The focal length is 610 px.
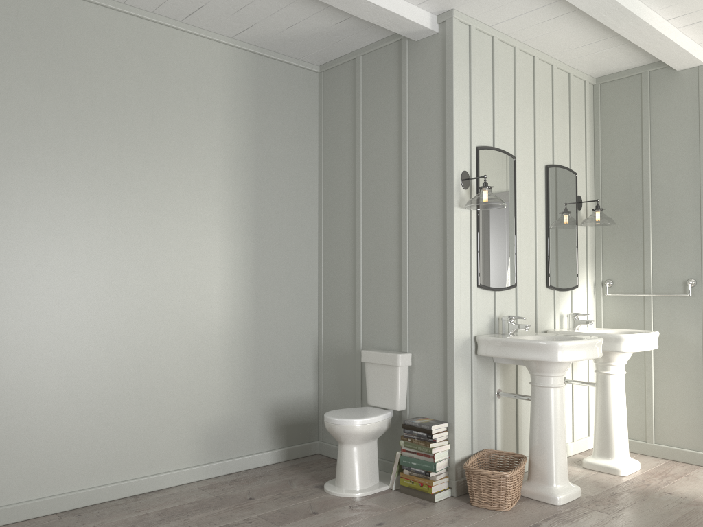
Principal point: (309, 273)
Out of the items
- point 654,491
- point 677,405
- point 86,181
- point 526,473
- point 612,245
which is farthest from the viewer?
point 612,245

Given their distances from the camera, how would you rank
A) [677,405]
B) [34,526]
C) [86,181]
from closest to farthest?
1. [34,526]
2. [86,181]
3. [677,405]

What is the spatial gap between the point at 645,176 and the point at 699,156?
1.15ft

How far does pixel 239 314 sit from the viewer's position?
391 centimetres

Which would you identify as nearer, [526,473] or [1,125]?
[1,125]

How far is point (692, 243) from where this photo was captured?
411cm

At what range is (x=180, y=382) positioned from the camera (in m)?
3.63

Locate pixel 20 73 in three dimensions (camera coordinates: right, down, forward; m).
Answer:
(-1.47, -1.02, 3.08)

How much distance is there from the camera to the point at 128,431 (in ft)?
11.2

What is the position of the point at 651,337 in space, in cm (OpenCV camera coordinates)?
(217, 41, 385)

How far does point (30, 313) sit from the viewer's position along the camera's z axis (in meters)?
3.09

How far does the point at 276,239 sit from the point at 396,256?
2.76 ft

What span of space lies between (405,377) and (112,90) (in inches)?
93.1

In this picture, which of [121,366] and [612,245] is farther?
[612,245]

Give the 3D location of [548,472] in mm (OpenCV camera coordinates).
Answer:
(1324, 1106, 3362)

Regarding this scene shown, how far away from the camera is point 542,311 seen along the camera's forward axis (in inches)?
160

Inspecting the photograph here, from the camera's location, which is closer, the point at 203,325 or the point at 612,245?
the point at 203,325

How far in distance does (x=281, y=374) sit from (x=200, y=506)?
110 cm

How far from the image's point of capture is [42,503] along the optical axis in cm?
310

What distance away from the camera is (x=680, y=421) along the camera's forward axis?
4143mm

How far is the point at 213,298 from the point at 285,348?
2.18 ft

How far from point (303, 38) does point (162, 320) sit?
1999 millimetres

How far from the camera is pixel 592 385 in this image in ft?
13.3
